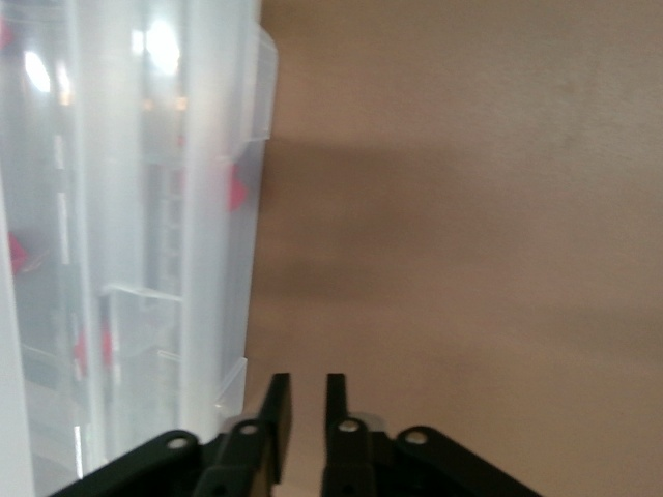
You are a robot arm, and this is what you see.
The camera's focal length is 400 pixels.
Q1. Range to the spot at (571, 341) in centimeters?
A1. 27.7

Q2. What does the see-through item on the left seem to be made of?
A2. Clear plastic

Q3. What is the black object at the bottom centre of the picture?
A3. A two-fingered gripper

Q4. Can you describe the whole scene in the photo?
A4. A clear plastic container with some red bits visible in it fills the left side, next to a plain brown surface. The black fingers of a gripper reach in from the bottom edge. The view is somewhat blurry, with bright reflections on the plastic.

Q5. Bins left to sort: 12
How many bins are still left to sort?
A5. 12 bins

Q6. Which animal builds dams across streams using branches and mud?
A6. The beaver builds dams from branches and mud.

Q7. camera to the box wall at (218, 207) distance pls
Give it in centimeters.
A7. 18.5

